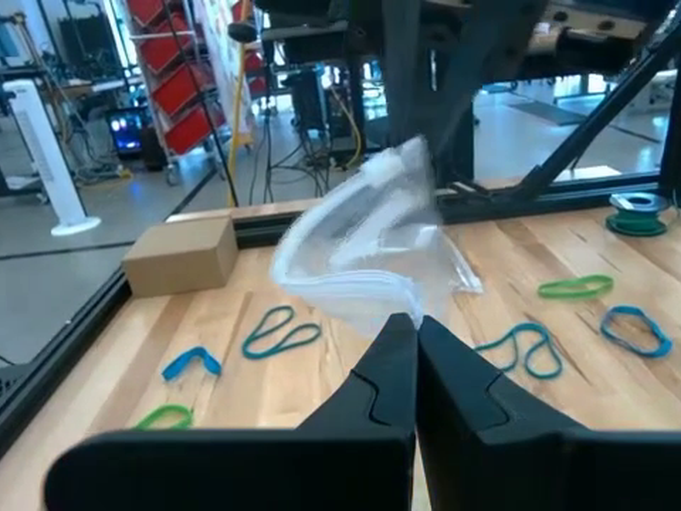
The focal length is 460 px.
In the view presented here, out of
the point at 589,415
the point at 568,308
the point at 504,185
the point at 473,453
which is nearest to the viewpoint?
the point at 473,453

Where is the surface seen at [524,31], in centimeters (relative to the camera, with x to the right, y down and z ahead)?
(7.6, -9.2, 18.4)

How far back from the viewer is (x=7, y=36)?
355.9cm

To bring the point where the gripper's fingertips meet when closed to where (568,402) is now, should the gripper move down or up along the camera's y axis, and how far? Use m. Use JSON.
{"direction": "down", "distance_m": 0.084}

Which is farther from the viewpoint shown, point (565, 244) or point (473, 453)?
point (565, 244)

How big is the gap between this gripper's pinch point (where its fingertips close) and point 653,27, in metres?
0.179

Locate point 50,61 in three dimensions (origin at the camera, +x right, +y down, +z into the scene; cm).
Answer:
(-223.1, -149.5, 369.4)

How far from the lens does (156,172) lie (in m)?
4.279

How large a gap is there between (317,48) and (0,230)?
336.4cm

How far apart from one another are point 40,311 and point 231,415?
7.461 ft

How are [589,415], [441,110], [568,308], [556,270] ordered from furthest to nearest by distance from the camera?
[556,270] > [568,308] > [589,415] > [441,110]

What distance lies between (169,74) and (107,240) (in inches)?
53.22

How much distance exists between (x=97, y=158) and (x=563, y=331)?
413.3 centimetres

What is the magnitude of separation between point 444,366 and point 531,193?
60.8 centimetres

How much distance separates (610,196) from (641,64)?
171mm

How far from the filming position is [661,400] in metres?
0.300

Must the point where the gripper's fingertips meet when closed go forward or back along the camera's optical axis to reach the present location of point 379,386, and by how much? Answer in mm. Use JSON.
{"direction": "back", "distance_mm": 39}

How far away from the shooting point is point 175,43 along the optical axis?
326.4 cm

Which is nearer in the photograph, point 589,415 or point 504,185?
point 589,415

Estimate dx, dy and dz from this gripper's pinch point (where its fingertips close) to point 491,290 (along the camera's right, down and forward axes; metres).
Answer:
(0.136, 0.015, 0.350)

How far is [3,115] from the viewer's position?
3.669 meters

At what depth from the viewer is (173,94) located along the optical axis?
3517 millimetres

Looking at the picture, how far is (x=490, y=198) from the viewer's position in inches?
24.93

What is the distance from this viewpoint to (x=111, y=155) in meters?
3.909

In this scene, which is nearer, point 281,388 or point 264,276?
point 281,388

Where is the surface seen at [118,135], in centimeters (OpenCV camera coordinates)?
(-178.2, -96.7, 382.8)

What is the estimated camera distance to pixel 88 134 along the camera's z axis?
3.793 meters
